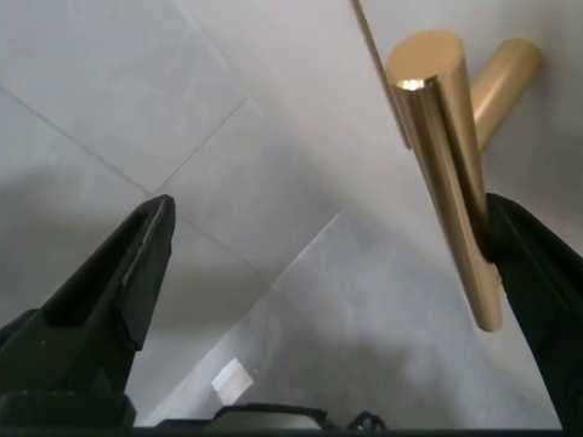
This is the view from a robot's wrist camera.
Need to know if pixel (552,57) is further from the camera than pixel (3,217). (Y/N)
N.
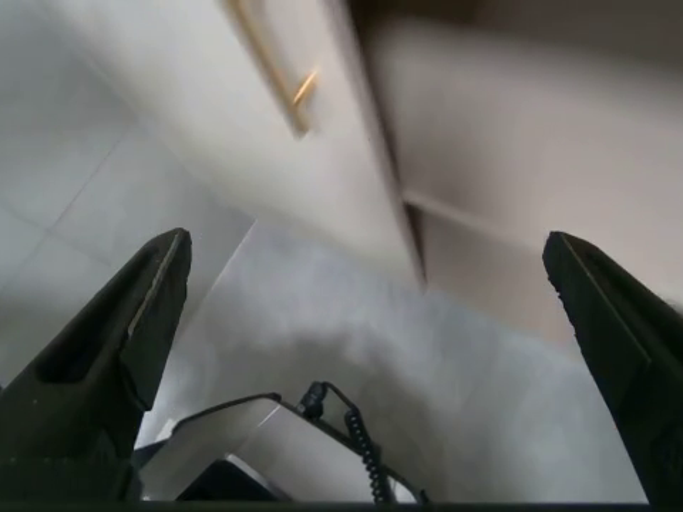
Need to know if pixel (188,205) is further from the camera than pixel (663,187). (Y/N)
Y.
